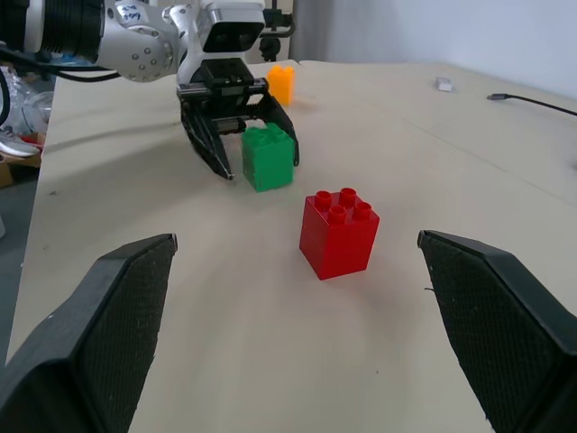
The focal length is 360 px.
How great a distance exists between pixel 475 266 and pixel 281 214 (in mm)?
188

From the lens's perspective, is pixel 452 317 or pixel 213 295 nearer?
pixel 452 317

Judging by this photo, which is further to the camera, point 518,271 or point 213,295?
point 213,295

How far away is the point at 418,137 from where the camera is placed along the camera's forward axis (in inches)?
16.08

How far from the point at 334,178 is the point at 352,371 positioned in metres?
0.185

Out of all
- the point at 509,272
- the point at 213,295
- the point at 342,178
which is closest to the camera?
the point at 509,272

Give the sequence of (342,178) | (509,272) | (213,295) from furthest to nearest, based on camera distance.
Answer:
1. (342,178)
2. (213,295)
3. (509,272)

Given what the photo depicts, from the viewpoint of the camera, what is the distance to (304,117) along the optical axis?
1.412 feet

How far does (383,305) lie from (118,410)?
152 millimetres

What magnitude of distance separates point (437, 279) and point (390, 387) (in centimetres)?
7.8

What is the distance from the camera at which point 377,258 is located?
22.3 centimetres

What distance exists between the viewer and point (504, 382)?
6.7 centimetres

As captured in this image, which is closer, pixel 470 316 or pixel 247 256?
pixel 470 316

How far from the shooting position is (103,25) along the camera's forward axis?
0.281 m

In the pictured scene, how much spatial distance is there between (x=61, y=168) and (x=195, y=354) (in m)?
0.215

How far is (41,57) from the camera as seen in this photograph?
28.8cm

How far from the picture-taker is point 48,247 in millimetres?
213

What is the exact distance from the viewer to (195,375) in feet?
0.495

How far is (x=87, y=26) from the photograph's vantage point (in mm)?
274

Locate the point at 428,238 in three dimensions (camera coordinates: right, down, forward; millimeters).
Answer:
(41, 7, 100)

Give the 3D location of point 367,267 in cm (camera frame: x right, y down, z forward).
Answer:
(5.2, 3.2, 21.6)

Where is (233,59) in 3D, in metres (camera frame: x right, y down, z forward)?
(-0.040, -0.129, 0.294)

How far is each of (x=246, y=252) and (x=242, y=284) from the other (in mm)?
28
